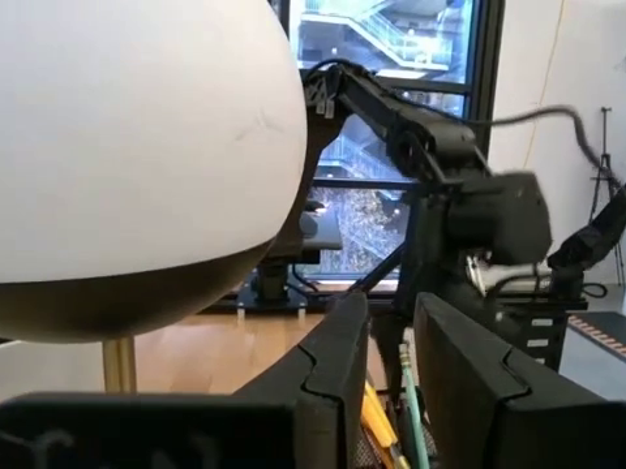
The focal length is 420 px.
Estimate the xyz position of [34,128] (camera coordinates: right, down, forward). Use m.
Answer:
(-0.082, -0.031, 0.132)

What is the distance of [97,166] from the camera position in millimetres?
140

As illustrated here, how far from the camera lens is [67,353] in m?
0.373

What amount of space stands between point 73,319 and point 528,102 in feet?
10.649

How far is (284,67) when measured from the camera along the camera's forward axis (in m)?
0.179

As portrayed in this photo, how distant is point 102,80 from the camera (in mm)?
136

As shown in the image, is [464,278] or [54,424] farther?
[464,278]

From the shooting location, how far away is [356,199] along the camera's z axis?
299.5 centimetres

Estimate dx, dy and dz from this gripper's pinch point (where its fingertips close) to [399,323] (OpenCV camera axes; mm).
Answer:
(61, 64, 283)

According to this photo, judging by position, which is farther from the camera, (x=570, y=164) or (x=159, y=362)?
(x=570, y=164)

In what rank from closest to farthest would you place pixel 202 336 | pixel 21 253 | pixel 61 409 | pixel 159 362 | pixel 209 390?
pixel 61 409, pixel 21 253, pixel 209 390, pixel 159 362, pixel 202 336

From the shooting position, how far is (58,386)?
373mm

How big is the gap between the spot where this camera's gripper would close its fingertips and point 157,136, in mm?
97

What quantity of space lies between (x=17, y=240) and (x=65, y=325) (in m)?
0.039

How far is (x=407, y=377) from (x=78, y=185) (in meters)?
0.336

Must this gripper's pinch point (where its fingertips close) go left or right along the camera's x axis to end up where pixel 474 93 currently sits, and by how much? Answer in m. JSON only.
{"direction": "right", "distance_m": 0.283}

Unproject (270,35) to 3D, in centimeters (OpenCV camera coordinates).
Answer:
(-1.7, -8.1, 17.3)

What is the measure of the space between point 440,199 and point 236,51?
0.900 feet

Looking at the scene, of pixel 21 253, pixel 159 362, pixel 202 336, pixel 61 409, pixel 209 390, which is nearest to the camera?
pixel 61 409

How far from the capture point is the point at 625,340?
8.892 feet

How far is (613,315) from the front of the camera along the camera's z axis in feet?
10.425

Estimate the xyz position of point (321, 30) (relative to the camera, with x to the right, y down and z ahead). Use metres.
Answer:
(0.064, -1.392, 2.885)

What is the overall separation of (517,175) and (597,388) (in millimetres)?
2414

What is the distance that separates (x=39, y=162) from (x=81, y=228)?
0.075 ft

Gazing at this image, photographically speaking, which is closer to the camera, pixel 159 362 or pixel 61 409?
pixel 61 409

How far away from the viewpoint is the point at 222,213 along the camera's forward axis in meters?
0.167

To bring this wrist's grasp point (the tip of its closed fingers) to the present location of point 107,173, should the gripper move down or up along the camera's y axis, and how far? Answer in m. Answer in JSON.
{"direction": "up", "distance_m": 0.039}
